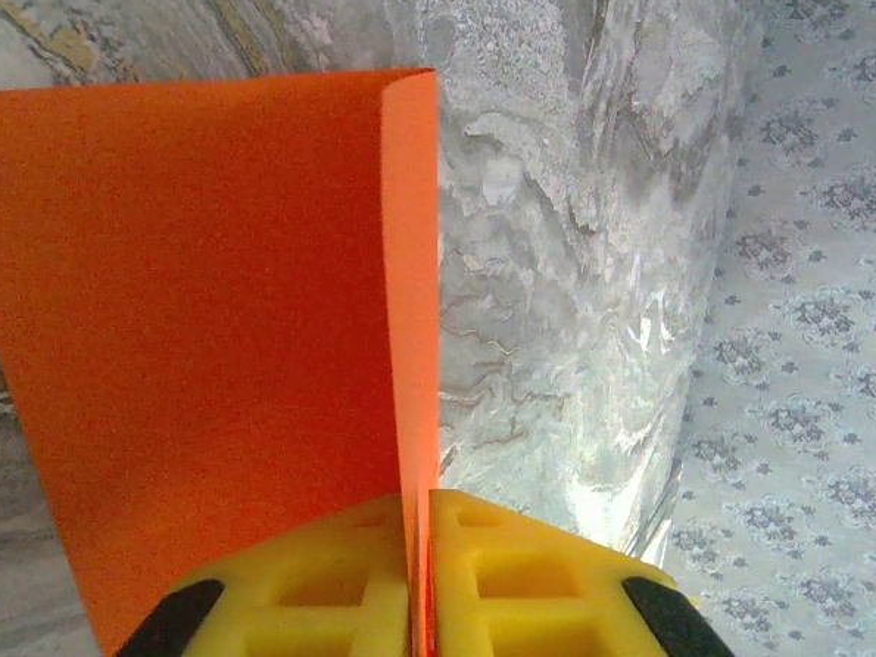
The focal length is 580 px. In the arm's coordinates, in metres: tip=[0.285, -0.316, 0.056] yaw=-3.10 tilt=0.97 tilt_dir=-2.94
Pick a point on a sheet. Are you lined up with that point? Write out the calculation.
Sheet: at (215, 320)
Where the gripper would land if lowered vertically: (252, 444)
Offset right in the image ~ -0.018 m
Offset up in the image ~ 0.035 m
Image right, in the arm's axes = (cos(yaw), sin(yaw)) = (cos(-3.10), sin(-3.10)) = (-0.999, -0.042)
Image up, in the arm's axes = (-sin(yaw), cos(yaw)) = (0.042, -0.999)
Move = offset right * image right + offset up * image up = -0.018 * (-0.999, -0.042) + 0.035 * (0.042, -0.999) = (0.019, -0.034) m
New position = tip + move = (0.285, -0.316) + (0.019, -0.034) = (0.304, -0.350) m
Length of the move = sqrt(0.019**2 + (-0.034)**2) = 0.039 m
Lined up (within 0.02 m)? 0.039 >= 0.02, so no
